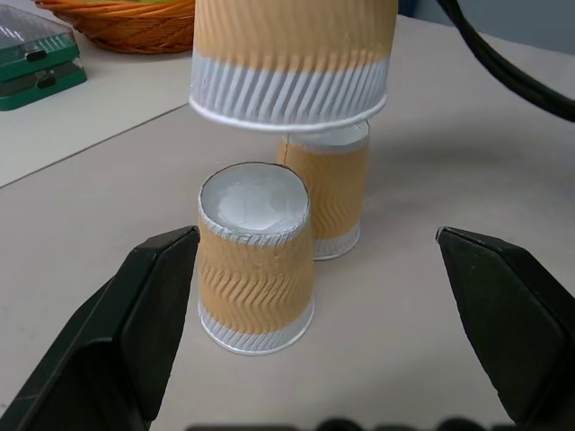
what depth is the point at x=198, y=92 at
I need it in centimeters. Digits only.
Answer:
12.3
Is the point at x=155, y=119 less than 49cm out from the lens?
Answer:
yes
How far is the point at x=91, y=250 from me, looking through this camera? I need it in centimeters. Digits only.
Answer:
23.6
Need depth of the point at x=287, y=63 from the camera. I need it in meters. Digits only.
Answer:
0.109
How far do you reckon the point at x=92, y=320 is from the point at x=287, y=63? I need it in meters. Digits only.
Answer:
0.087
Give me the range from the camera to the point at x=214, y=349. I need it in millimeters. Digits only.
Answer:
189
